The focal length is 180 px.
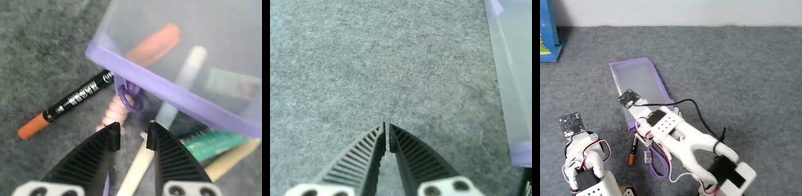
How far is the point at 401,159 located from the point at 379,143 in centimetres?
1.8

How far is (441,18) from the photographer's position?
9.37 inches

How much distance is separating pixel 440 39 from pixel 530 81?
107 millimetres

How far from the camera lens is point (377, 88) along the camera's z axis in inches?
7.93

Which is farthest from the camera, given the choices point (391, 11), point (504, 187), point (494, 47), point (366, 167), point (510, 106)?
point (391, 11)

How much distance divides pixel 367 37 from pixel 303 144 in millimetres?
142

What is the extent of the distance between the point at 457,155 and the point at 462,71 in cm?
9.1

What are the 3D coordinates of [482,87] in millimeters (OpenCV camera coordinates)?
(87, -11, 195)

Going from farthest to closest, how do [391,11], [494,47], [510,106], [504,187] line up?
1. [391,11]
2. [494,47]
3. [510,106]
4. [504,187]

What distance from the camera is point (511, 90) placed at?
192mm

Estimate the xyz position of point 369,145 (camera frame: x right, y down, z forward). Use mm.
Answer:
(-18, 27, 107)

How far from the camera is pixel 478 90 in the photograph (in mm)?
194

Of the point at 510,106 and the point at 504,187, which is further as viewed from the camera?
the point at 510,106

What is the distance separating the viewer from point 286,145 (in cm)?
18.1

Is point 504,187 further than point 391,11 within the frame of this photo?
No

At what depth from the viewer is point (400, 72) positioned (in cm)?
20.8

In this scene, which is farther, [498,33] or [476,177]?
[498,33]

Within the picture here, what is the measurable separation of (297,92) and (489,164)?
0.207 m

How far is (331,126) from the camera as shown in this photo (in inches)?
7.34

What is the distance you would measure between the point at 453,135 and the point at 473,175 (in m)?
0.037

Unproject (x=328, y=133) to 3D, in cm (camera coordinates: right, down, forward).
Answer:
(-7.1, 3.4, 18.4)

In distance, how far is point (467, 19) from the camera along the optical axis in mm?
235

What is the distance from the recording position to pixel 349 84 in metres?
0.205
